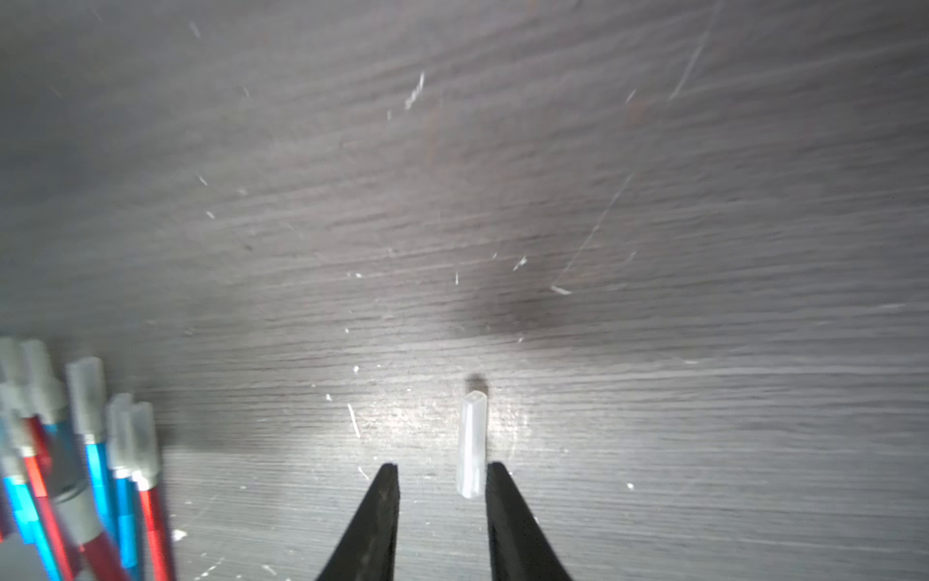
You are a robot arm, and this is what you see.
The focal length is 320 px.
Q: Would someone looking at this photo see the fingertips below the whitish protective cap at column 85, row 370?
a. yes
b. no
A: a
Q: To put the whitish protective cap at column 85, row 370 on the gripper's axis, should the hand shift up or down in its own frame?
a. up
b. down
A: b
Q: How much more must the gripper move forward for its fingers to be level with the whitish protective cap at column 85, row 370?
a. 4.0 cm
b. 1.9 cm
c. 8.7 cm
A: c
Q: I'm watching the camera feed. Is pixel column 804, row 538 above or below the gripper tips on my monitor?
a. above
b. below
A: b
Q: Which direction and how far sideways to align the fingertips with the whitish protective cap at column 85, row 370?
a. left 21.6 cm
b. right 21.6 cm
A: a
